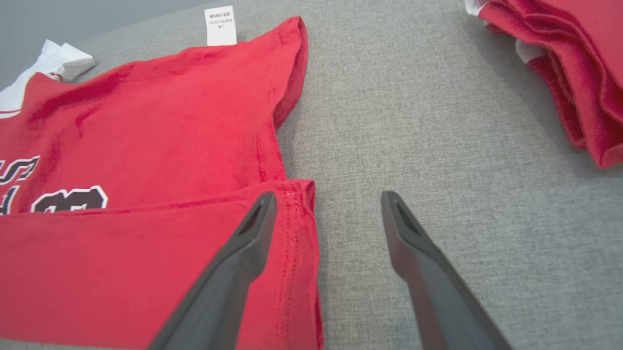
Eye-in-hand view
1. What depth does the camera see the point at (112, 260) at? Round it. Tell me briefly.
It's 6 inches away.
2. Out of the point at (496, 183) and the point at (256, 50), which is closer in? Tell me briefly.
The point at (496, 183) is closest.
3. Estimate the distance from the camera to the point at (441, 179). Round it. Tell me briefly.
Looks like 6 inches.
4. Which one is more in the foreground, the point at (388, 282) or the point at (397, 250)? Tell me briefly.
The nearer one is the point at (397, 250).
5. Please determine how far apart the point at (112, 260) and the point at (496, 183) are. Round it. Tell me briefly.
Best guess: 9 inches.
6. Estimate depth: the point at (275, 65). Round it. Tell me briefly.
Looks like 8 inches.
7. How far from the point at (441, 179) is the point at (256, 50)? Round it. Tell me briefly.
Roughly 7 inches in a straight line.
